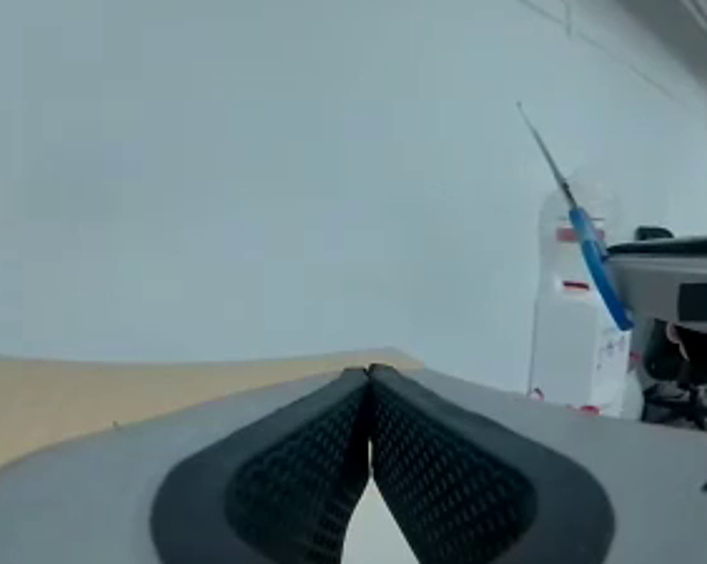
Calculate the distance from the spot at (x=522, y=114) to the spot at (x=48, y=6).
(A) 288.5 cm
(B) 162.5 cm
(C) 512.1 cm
B

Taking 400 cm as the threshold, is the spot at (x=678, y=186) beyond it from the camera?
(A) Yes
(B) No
B

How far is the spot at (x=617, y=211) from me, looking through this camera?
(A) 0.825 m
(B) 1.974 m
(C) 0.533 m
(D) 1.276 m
D

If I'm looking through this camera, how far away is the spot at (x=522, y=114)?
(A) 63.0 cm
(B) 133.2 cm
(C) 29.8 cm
B

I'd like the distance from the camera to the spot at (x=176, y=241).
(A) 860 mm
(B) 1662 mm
A

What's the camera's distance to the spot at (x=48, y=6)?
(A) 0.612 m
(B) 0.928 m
A

